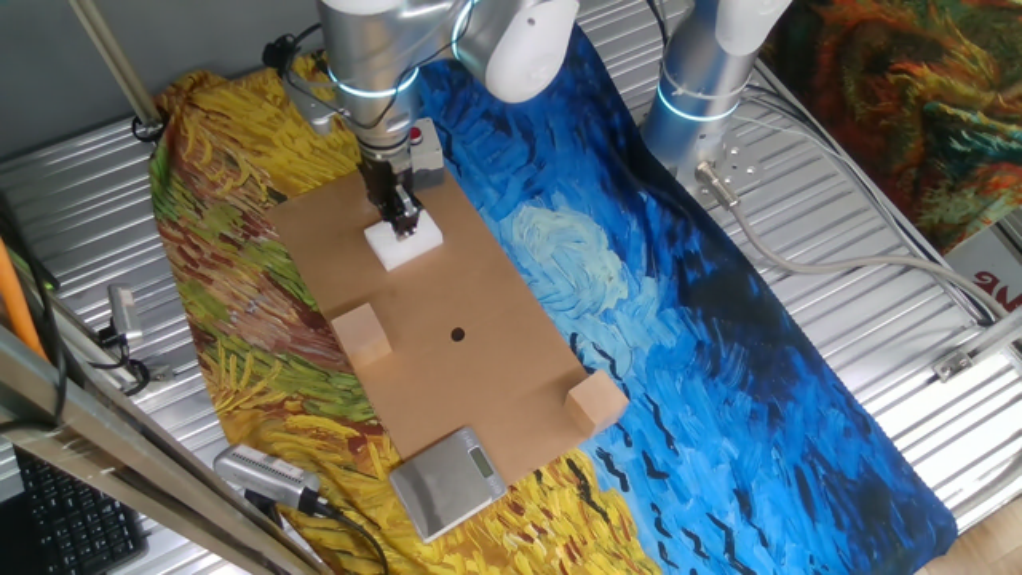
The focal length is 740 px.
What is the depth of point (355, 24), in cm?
73.2
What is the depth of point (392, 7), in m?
0.728
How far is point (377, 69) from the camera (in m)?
0.784
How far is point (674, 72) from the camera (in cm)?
104.9
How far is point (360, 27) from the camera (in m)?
0.735
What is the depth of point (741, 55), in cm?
98.4
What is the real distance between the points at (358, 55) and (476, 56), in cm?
12.3
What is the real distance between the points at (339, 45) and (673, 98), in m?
0.526
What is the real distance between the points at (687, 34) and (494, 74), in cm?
36.9
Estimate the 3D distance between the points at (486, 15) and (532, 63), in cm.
6.7
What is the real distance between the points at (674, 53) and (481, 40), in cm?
38.7
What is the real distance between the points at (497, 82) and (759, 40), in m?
0.423
